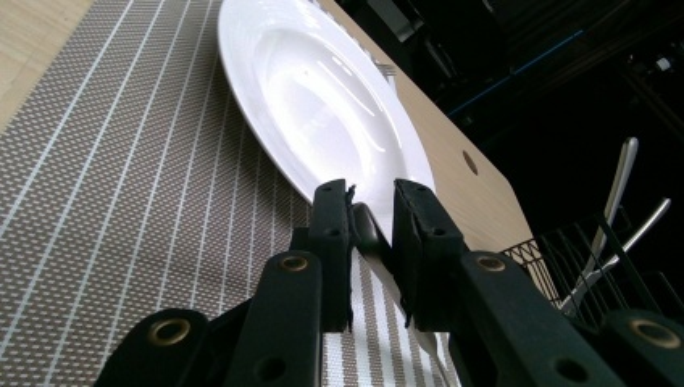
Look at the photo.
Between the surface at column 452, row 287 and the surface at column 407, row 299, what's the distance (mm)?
14
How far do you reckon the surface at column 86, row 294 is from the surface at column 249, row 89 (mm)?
117
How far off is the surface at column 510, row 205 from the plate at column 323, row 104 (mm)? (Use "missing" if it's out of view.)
542
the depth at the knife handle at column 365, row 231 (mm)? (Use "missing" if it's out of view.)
94
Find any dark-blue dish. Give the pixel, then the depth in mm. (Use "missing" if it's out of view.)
missing
